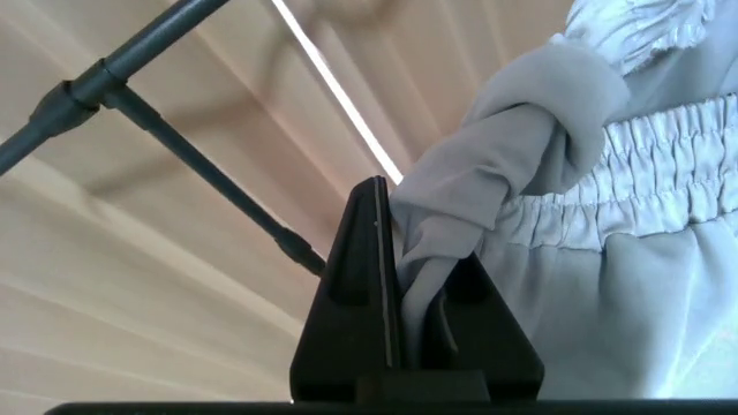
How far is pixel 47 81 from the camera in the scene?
45.7 centimetres

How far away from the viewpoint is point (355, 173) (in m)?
0.72
